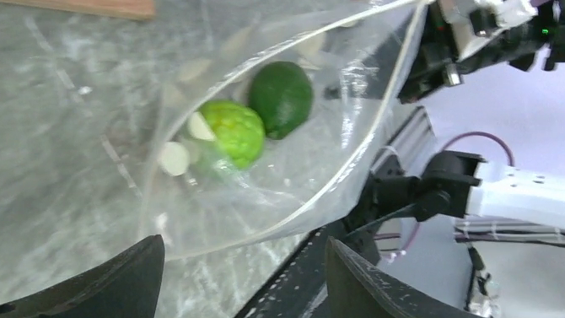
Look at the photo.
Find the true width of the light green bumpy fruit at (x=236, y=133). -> 6.3 cm.
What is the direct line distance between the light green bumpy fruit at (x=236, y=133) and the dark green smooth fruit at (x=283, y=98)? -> 7.0 cm.
